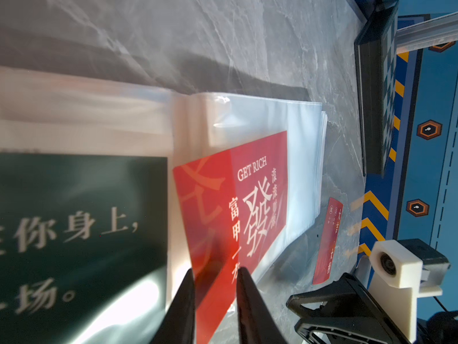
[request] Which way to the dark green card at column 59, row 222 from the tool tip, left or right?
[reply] left
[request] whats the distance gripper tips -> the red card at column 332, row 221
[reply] 34.1 centimeters
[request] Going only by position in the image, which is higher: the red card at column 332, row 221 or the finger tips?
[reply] the red card at column 332, row 221
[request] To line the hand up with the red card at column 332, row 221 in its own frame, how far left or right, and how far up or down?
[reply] 21.3 centimeters right / 15.5 centimeters down
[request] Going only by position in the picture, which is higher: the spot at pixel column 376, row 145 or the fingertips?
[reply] the spot at pixel column 376, row 145
